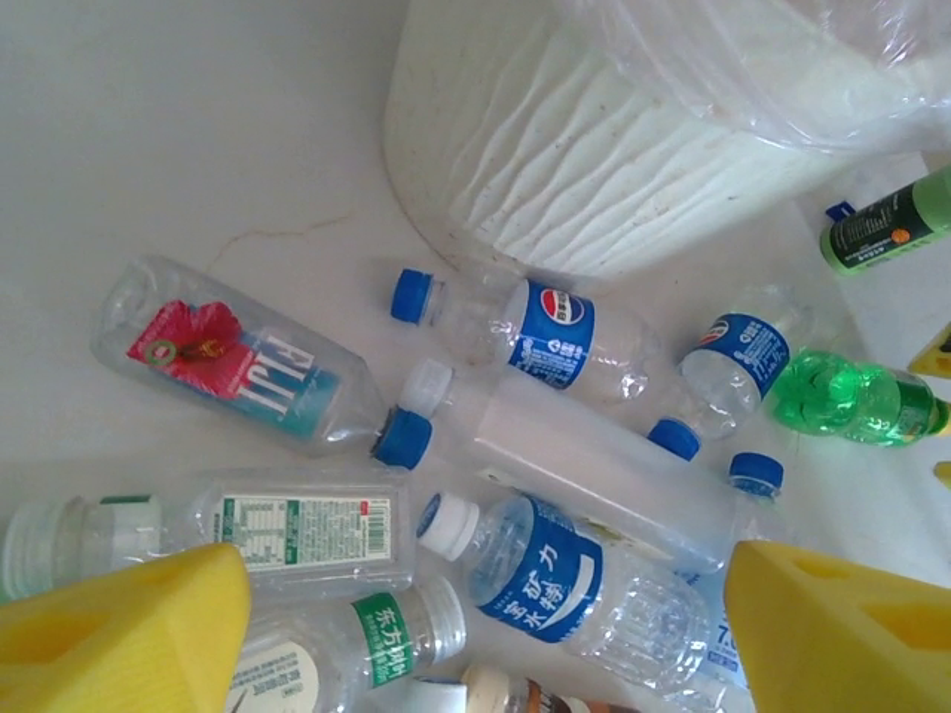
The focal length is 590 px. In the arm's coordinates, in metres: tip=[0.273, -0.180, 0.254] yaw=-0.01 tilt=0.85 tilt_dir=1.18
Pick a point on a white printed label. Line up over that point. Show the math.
White printed label: at (278, 534)
Going straight down, the gripper lands at: (326, 563)
Gap right in the picture ≈ -0.021 m
Gap up in the picture ≈ 0.012 m
Picture right, in the arm's axes = (cos(yaw), sin(yaw)) = (cos(-0.01), sin(-0.01)) = (1.000, -0.010)
Picture up, in the arm's axes = (-sin(yaw), cos(yaw)) = (0.010, 1.000)
Move = gap right × picture right + gap up × picture up = -0.021 × (1.000, -0.010) + 0.012 × (0.010, 1.000) = (-0.021, 0.012) m
Goal = tip + move = (0.273, -0.180) + (-0.021, 0.012) = (0.252, -0.168) m
Distance to move = √((-0.021)² + 0.012²) = 0.024 m
Lined up already (within 0.02 m)? 0.024 ≥ 0.02, so no
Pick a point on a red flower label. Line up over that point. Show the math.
Red flower label: at (193, 345)
Going straight down, the gripper lands at: (326, 563)
Gap right in the picture ≈ -0.064 m
Gap up in the picture ≈ 0.093 m
Picture right, in the arm's axes = (cos(yaw), sin(yaw)) = (cos(-0.01), sin(-0.01)) = (1.000, -0.010)
Picture up, in the arm's axes = (-sin(yaw), cos(yaw)) = (0.010, 1.000)
Move = gap right × picture right + gap up × picture up = -0.064 × (1.000, -0.010) + 0.093 × (0.010, 1.000) = (-0.063, 0.094) m
Goal = tip + move = (0.273, -0.180) + (-0.063, 0.094) = (0.210, -0.086) m
Distance to move = √((-0.063)² + 0.094²) = 0.113 m
Lined up already (within 0.02 m)? 0.113 ≥ 0.02, so no
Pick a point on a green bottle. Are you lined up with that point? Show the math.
Green bottle: at (829, 394)
Going straight down, the gripper lands at: (326, 563)
Gap right in the picture ≈ 0.339 m
Gap up in the picture ≈ 0.105 m
Picture right, in the arm's axes = (cos(yaw), sin(yaw)) = (cos(-0.01), sin(-0.01)) = (1.000, -0.010)
Picture up, in the arm's axes = (-sin(yaw), cos(yaw)) = (0.010, 1.000)
Move = gap right × picture right + gap up × picture up = 0.339 × (1.000, -0.010) + 0.105 × (0.010, 1.000) = (0.340, 0.102) m
Goal = tip + move = (0.273, -0.180) + (0.340, 0.102) = (0.613, -0.078) m
Distance to move = √(0.340² + 0.102²) = 0.355 m
Lined up (within 0.02 m)? 0.355 ≥ 0.02, so no
